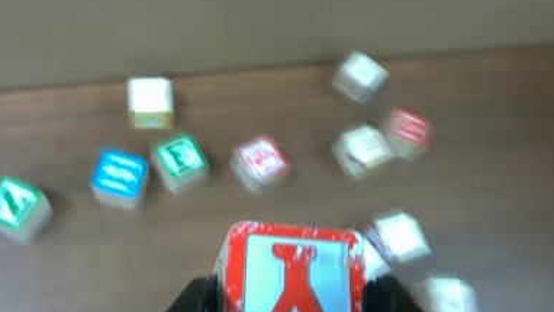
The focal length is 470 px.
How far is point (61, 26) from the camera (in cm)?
34.0
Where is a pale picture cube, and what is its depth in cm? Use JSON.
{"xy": [15, 209], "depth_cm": 31.3}
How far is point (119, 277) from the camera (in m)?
0.336
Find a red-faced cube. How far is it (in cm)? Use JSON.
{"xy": [289, 266], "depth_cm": 9.8}
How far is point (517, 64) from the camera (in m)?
0.546
